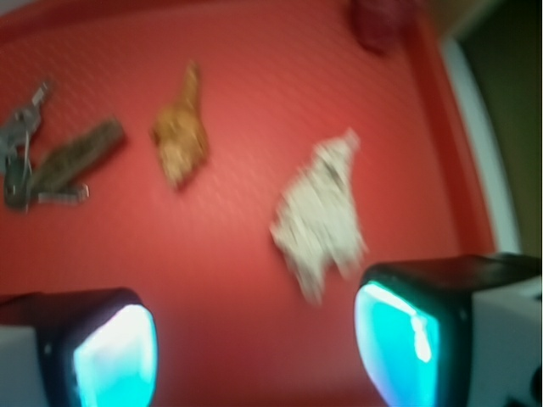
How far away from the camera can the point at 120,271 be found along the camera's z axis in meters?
0.163

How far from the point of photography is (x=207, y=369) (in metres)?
0.161

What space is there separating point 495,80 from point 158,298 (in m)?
0.284

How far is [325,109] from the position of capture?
7.39 inches

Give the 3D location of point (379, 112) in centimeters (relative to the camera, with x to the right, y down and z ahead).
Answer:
(8.5, -6.6, 19.1)

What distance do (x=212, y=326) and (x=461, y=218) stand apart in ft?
0.584

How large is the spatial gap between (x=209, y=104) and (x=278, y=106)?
0.045m

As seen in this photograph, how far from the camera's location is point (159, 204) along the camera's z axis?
0.170 metres

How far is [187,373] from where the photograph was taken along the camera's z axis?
0.159 metres

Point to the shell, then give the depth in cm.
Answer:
[179,136], 15.0 cm

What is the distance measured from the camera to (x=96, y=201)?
16.7 cm

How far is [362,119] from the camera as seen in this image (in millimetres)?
189

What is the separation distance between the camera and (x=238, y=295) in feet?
0.549

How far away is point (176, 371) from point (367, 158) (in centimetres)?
17.9

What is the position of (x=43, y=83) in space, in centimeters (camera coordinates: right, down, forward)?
(-14.2, -8.3, 17.3)
